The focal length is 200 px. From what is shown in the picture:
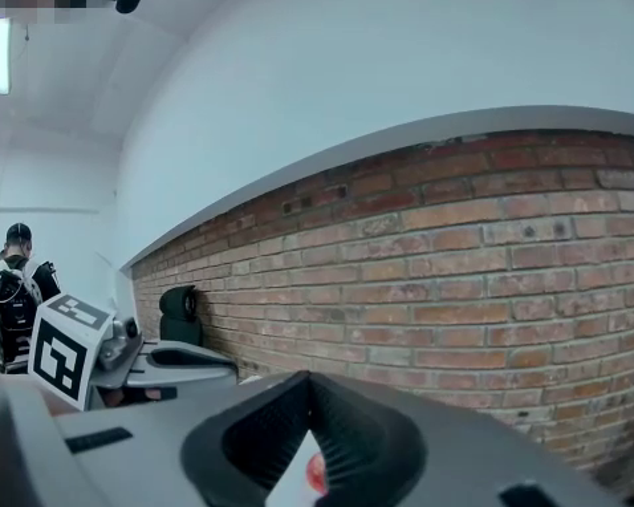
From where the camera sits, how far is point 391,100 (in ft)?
1.138

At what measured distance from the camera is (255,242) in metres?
0.715

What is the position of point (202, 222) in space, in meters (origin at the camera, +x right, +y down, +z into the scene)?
(-0.501, -0.145, 0.820)

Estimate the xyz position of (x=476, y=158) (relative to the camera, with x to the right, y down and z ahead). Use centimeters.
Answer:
(36.5, -23.0, 37.7)

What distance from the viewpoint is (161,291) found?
4.024 ft

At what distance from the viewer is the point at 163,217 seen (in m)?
0.859

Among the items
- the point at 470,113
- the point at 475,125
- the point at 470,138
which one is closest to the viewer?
the point at 470,113

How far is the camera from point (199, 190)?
0.672m

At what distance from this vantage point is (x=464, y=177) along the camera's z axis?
394 millimetres

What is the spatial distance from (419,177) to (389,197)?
8.9 cm

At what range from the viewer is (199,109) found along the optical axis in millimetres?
723

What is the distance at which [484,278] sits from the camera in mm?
367

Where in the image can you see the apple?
[317, 473]

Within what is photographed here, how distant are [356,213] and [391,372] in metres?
0.437

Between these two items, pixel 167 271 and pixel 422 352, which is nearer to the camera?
pixel 422 352

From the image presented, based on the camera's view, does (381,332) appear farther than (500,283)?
Yes

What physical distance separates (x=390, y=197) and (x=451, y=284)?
0.256 metres

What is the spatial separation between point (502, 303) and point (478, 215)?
8.01 inches

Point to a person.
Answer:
[12,297]
